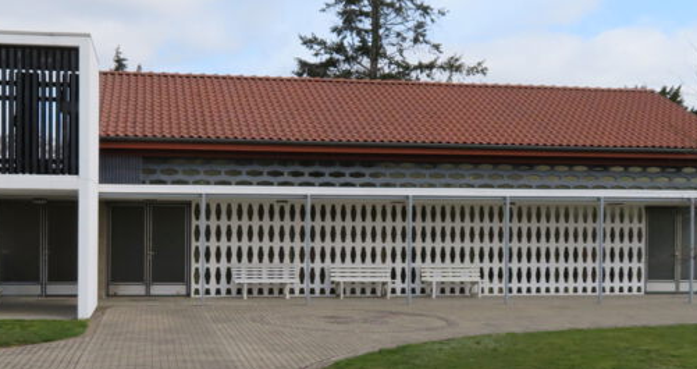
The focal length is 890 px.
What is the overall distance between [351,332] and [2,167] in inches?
256

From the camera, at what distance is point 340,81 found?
2413 cm

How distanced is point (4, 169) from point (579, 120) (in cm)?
1418

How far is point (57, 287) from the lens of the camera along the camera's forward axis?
19323 mm

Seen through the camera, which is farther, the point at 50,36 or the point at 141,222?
the point at 141,222

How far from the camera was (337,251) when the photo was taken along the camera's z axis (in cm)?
2012

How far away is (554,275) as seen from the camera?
21.2 m

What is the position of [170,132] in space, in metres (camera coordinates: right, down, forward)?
(-3.80, -1.10, 18.87)

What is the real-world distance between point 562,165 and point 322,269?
20.2ft

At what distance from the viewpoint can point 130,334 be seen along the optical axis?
13.1m

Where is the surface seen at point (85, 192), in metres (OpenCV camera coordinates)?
(-4.40, 0.14, 14.77)

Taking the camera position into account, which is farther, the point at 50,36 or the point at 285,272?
the point at 285,272

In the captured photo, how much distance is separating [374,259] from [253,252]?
9.14ft

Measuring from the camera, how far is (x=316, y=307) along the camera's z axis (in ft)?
58.5

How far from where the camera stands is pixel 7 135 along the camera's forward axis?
14.9m

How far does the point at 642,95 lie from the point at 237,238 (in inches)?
505

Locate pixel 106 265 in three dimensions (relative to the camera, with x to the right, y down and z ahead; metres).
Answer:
(-5.21, 1.74, 19.03)

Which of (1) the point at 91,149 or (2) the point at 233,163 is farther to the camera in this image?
(2) the point at 233,163

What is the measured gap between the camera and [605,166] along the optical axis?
21.3 m

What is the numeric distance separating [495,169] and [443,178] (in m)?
1.30

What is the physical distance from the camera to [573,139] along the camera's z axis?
21.1m
